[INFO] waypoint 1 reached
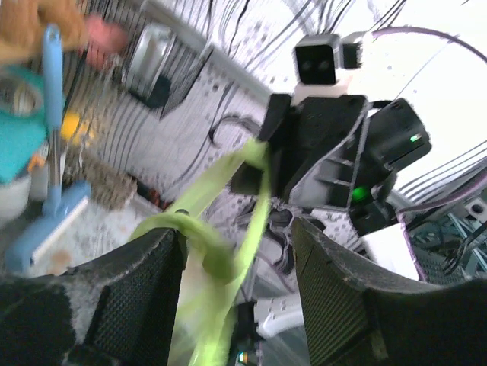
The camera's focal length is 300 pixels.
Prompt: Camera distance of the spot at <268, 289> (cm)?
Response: Around 94.6 centimetres.

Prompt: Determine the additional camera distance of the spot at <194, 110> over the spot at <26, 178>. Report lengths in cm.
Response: Estimated 23.0 centimetres.

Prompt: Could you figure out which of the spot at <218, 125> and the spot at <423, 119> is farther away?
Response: It's the spot at <218, 125>.

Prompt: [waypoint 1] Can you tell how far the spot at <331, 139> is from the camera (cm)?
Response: Estimated at 21.1 centimetres.

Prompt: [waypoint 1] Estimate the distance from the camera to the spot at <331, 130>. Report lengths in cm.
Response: It's about 21.8 centimetres away.

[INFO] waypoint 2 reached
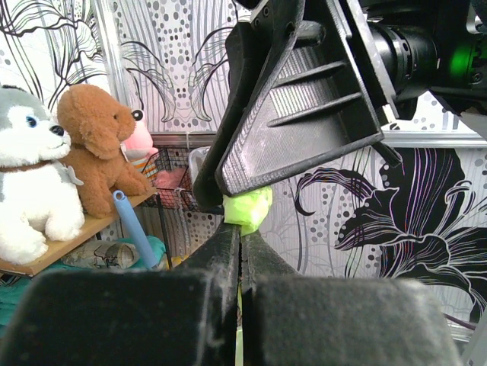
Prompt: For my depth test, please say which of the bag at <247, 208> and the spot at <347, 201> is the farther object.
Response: The spot at <347, 201> is further away.

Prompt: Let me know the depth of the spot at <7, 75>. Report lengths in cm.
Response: I'd estimate 55.4 centimetres.

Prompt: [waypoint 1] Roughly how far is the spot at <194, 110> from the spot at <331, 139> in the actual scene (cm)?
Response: Roughly 61.3 centimetres in a straight line.

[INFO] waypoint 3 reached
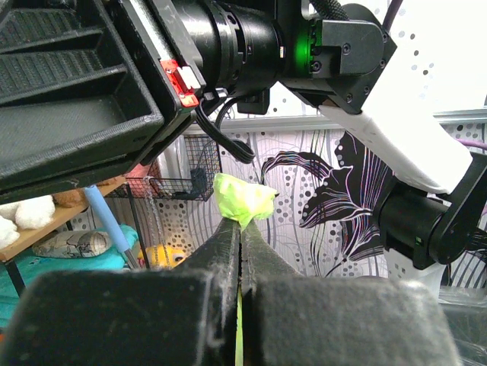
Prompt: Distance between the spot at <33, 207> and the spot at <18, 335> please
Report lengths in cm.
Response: About 53.5 centimetres.

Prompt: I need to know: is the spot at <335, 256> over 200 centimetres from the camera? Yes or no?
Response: no

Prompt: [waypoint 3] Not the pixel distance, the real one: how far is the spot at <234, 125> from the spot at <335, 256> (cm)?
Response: Roughly 45.6 centimetres in a straight line.

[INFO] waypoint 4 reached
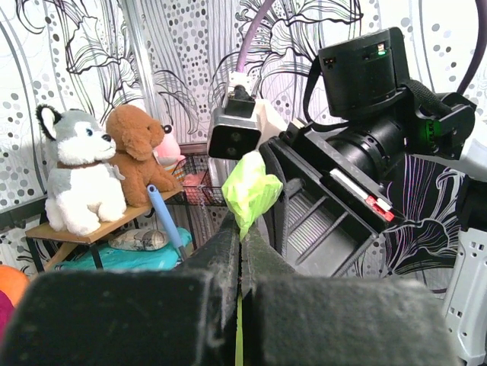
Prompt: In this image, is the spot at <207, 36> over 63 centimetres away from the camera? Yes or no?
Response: yes

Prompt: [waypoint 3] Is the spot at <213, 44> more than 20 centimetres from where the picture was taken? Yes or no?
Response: no

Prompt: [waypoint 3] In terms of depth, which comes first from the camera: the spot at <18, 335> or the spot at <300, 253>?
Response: the spot at <18, 335>

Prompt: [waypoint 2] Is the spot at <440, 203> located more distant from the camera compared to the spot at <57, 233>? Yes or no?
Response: yes

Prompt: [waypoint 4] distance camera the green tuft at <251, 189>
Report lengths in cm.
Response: Depth: 11.5 centimetres.

